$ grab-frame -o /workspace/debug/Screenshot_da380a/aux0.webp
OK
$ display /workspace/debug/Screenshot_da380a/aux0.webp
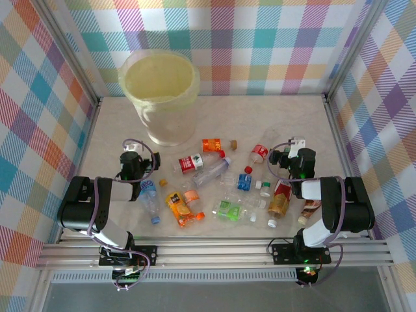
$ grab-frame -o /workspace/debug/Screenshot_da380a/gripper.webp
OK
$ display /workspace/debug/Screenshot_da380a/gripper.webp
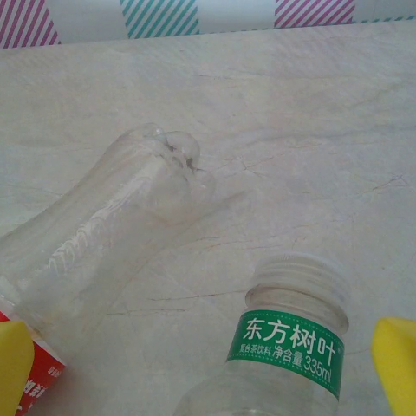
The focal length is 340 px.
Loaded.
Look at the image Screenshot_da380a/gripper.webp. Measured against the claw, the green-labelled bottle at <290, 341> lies right.
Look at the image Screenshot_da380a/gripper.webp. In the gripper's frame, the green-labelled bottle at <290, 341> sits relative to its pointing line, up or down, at 1.6 centimeters down.
